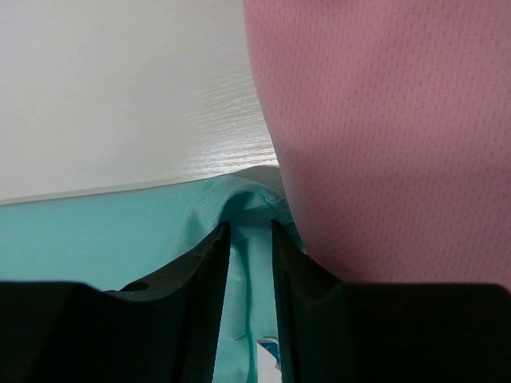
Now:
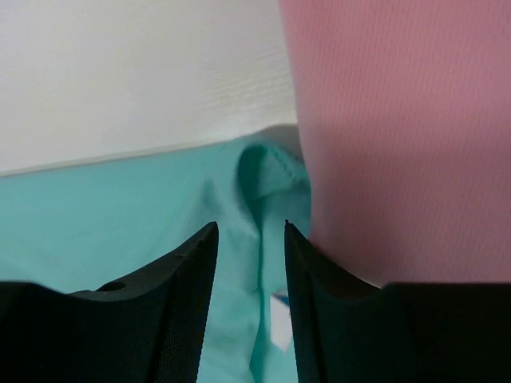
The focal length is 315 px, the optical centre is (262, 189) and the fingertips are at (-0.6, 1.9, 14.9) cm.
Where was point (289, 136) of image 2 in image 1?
[270, 179]
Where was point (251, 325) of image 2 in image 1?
[240, 371]
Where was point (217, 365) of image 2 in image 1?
out of view
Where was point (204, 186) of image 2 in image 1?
[188, 223]
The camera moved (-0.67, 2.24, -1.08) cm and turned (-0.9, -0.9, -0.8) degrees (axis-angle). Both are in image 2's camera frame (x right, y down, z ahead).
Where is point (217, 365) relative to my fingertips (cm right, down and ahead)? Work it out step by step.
Same point in image 1: out of view, so can't triangulate
Estimated depth ~ 21.6 cm
Right of the camera ~ -3.1 cm
Down from the camera ~ 12.3 cm
From the fingertips = (right, down, depth) - fingertips = (-3.1, 12.3, 21.6) - (-0.6, 1.9, 14.9) = (-2.5, 10.4, 6.7) cm
Is that point where the fingertips would close? no
